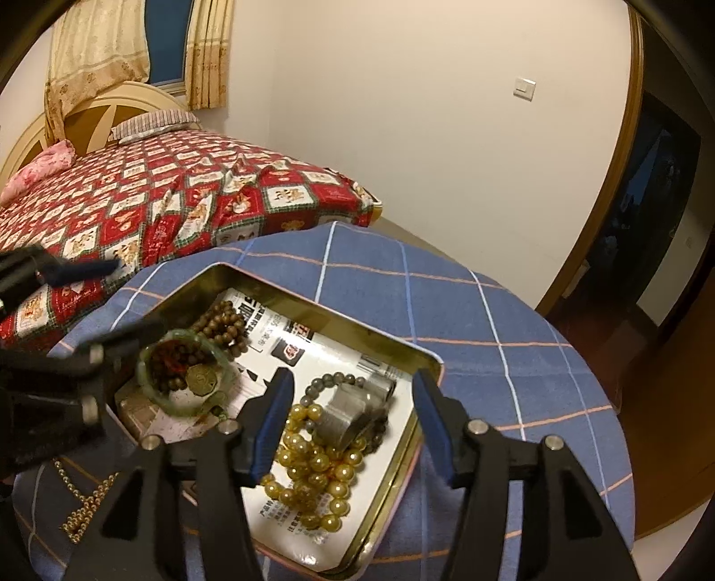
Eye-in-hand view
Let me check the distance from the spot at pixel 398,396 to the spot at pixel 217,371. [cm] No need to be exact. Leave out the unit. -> 14
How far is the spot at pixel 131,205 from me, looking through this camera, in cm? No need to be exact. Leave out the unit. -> 36
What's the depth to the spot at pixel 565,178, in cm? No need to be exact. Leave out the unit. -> 76
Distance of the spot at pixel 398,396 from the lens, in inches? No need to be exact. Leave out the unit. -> 7
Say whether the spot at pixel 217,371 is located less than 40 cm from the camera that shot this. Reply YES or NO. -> YES.
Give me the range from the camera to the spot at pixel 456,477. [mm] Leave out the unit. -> 61
